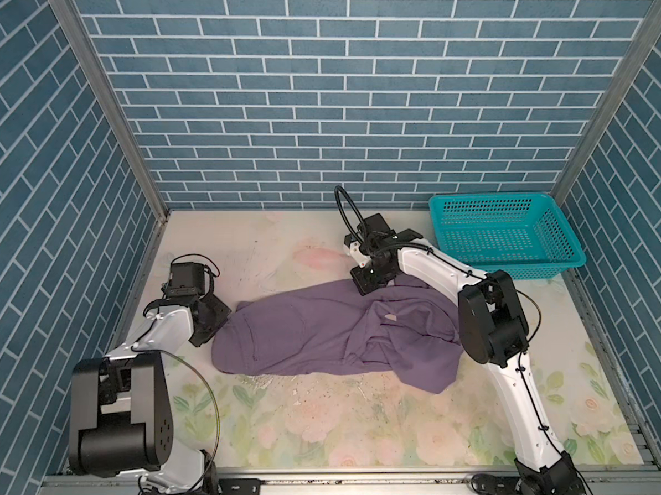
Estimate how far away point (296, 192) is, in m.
1.224
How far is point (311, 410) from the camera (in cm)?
86.5
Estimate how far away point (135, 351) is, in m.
0.498
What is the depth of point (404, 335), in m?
0.950
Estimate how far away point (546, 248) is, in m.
1.125
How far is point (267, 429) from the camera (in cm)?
83.8
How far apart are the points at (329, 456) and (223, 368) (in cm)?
28.9
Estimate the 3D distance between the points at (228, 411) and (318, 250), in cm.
47.6
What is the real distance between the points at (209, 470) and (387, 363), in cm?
41.7
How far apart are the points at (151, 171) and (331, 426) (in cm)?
84.4
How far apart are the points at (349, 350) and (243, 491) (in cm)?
33.5
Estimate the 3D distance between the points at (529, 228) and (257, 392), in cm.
87.6
